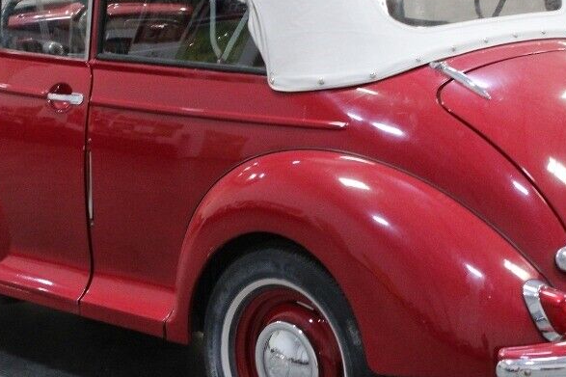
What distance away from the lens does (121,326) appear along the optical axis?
518cm

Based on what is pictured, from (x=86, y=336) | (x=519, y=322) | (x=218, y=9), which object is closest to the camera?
(x=519, y=322)

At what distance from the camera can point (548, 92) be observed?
14.4 feet

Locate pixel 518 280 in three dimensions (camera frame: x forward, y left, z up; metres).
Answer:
(3.96, -0.61, -0.24)

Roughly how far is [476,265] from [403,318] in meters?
0.24

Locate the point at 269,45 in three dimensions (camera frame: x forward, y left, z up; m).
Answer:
(4.51, 0.04, 0.43)

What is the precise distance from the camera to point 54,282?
504 centimetres

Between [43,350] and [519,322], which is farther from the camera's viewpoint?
[43,350]

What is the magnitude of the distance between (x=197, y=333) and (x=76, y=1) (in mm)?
1285

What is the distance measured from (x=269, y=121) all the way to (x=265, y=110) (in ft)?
0.14

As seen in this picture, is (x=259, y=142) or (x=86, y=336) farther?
(x=86, y=336)

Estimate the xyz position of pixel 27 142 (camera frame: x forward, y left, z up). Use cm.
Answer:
(508, 86, 16)

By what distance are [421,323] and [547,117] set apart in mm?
740

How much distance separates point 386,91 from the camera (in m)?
4.34

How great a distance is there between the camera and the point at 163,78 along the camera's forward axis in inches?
187

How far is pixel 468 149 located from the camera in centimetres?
414

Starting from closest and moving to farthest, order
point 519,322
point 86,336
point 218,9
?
point 519,322 < point 218,9 < point 86,336

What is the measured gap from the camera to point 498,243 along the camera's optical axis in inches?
159

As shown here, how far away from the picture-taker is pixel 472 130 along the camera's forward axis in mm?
4188

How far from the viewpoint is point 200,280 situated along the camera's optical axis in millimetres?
4539

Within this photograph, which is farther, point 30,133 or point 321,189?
point 30,133

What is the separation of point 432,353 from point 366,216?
1.32 ft

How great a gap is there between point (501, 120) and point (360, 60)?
0.47 meters
